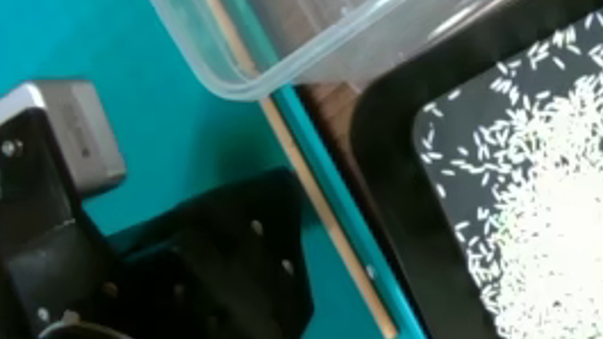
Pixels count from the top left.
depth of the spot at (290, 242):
0.308 m
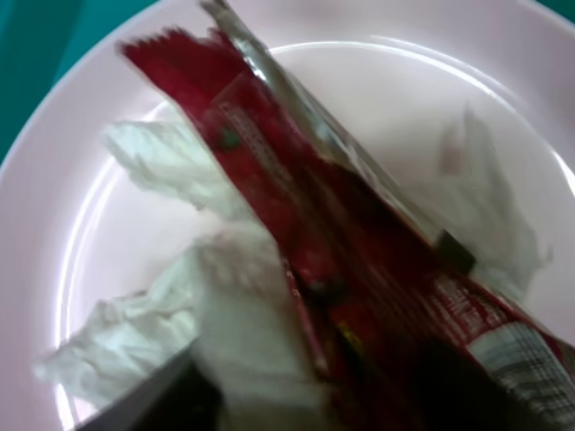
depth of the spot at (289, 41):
0.109 m
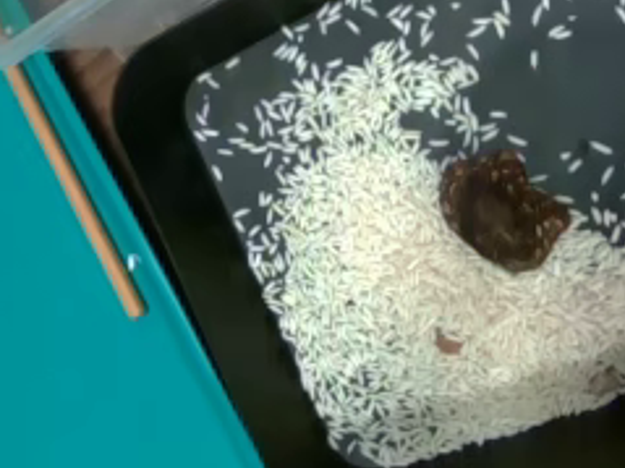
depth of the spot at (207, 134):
0.326 m
